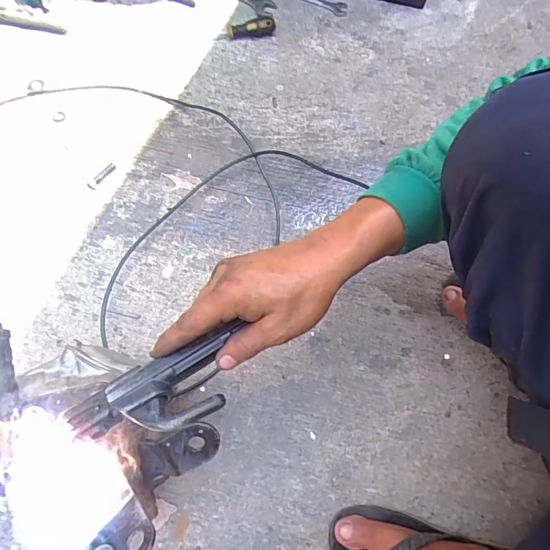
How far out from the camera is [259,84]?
66.8cm

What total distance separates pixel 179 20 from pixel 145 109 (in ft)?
0.624

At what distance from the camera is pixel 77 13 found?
28.19 inches

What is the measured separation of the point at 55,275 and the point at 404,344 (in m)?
0.483

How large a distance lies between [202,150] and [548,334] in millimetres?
532

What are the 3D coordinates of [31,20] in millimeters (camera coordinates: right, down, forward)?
(-411, -431, 713)

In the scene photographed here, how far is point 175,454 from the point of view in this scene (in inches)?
14.84

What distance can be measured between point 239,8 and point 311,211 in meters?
0.419

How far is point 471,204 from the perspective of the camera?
0.721 ft

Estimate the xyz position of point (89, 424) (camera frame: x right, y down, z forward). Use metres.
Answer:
(-0.138, 0.112, 0.327)

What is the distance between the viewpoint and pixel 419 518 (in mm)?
499

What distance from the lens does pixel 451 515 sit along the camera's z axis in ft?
1.643

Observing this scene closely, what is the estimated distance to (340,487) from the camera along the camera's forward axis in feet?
1.673

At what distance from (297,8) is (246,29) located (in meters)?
0.114

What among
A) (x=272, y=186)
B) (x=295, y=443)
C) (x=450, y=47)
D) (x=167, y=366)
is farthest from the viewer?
(x=450, y=47)

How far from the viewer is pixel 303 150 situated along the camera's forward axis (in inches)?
24.91

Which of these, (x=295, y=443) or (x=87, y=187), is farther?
(x=87, y=187)

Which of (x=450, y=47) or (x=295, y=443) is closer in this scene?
(x=295, y=443)

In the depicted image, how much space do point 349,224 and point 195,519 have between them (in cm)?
40.1

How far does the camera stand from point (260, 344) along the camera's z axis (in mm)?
323

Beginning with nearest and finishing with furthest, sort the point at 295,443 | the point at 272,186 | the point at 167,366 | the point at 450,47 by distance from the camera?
the point at 167,366 → the point at 295,443 → the point at 272,186 → the point at 450,47

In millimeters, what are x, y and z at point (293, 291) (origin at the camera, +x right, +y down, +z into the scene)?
(14, 12, 305)
